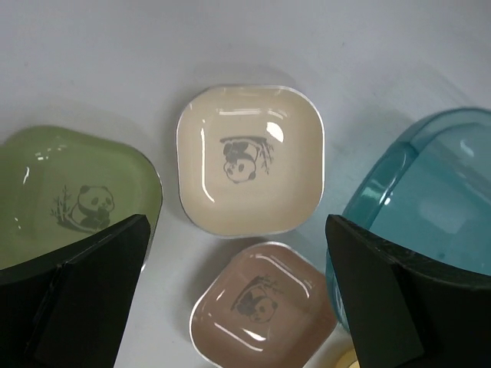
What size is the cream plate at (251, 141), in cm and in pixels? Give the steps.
Physical span ≈ 15.4 cm
Edges: (249, 87), (252, 235)
Span in pixels = √((252 - 249)² + (235 - 87)²) = 148 px
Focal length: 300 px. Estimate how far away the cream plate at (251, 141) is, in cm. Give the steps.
Depth = focal length · physical span / span in pixels = 300 · 15.4 / 148 = 31.2 cm
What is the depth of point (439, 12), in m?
0.340
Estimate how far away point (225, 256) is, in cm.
33.0
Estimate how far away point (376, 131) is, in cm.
34.3
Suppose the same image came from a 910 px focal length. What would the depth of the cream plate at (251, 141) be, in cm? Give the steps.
Depth = focal length · physical span / span in pixels = 910 · 15.4 / 148 = 94.7 cm
